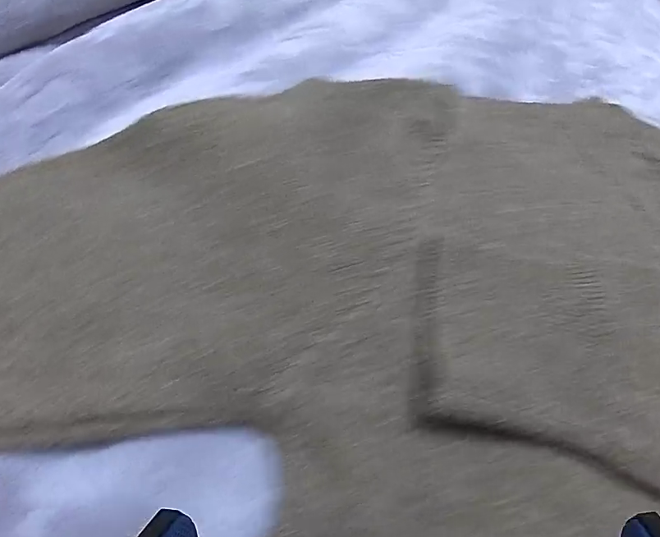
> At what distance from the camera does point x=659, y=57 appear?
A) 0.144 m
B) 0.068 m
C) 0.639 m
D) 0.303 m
D
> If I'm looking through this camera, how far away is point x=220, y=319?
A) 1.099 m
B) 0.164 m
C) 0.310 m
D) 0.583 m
B
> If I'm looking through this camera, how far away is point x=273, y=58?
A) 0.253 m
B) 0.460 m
A
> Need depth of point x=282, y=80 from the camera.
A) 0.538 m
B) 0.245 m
B
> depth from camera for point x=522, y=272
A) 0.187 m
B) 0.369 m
A
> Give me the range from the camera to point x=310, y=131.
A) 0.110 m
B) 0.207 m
B
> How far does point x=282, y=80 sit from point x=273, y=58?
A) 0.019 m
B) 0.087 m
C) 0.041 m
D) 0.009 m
A
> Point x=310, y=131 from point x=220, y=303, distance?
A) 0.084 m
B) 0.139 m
A
